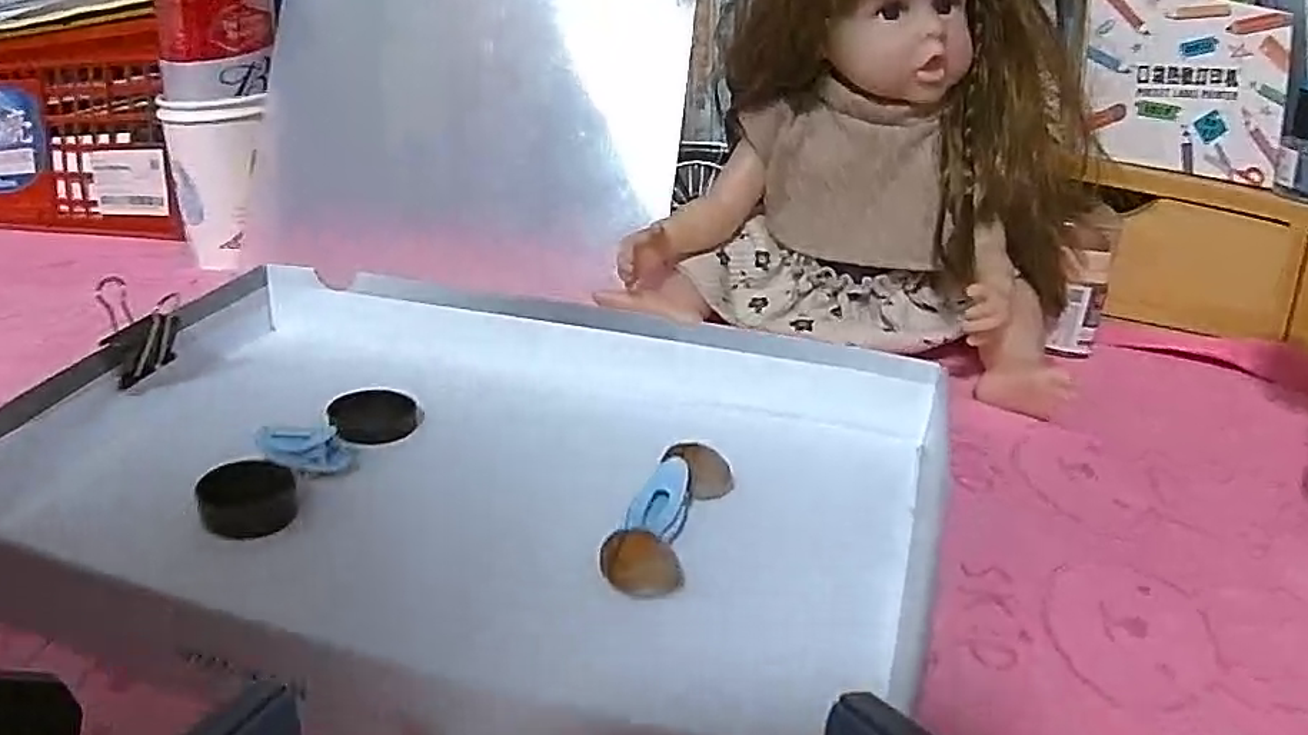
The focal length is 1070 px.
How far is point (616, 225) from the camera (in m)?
0.517
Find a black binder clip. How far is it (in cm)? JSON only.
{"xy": [143, 336], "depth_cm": 39.6}
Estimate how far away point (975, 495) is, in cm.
37.1
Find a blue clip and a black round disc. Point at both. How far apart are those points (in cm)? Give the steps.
Blue clip: pixel (302, 446), depth ~ 36.1 cm
Black round disc: pixel (373, 415), depth ~ 39.3 cm
Gap in the image plane ~ 2.3 cm
Depth gap = 39.3 - 36.1 = 3.2 cm
Total distance = sqrt(gap in the image plane**2 + depth gap**2) = sqrt(2.3**2 + 3.2**2) = 3.9 cm
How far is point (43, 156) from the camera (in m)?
0.645
